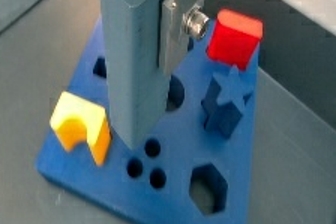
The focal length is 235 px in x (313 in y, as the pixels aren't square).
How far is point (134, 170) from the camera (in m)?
0.283
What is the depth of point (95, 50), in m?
0.322
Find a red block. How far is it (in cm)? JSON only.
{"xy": [234, 36], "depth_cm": 28.0}
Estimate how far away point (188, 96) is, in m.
0.294
